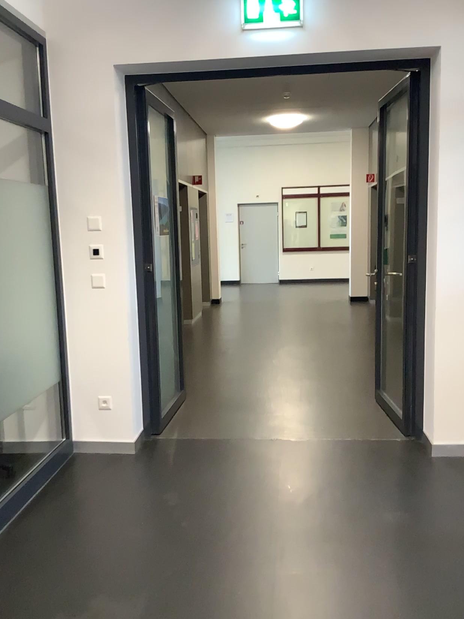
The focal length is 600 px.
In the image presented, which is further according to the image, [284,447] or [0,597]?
[284,447]

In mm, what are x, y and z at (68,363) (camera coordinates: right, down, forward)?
(-1072, 351, 3932)

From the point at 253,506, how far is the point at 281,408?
5.35ft

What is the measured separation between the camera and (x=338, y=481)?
3426 millimetres

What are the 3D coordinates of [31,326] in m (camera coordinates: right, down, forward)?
(-1.29, 0.11, 3.87)

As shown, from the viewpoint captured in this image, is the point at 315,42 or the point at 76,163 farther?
the point at 76,163

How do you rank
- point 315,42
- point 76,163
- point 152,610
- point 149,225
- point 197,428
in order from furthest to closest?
1. point 197,428
2. point 149,225
3. point 76,163
4. point 315,42
5. point 152,610

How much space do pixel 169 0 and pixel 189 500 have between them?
2879 mm

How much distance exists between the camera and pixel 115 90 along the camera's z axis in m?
3.64

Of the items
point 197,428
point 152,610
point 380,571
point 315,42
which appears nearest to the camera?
point 152,610

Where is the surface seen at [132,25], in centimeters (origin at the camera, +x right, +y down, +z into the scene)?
(-59, -170, 359)

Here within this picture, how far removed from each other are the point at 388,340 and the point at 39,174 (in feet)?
8.93

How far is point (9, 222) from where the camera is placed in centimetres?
374

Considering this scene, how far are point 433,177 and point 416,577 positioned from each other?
2.26 m

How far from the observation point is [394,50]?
3467 millimetres

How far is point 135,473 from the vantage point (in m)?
3.62

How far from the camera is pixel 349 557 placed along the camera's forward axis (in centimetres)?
265

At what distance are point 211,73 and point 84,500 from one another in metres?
2.63

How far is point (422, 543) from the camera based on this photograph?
2.75 m

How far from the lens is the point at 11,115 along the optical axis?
3.16 meters

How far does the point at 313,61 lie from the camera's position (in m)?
3.55

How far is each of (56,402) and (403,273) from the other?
2.50m
